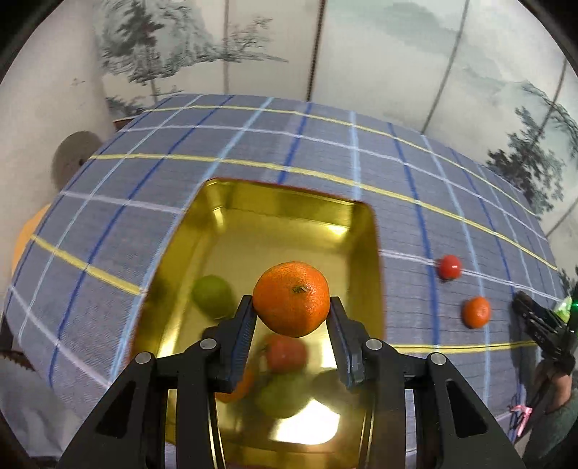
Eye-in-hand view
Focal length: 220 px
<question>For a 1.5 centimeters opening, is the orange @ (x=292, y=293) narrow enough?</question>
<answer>no</answer>
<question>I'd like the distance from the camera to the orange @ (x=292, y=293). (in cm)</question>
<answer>10.0</answer>
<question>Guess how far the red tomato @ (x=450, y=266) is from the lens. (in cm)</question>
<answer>21.1</answer>
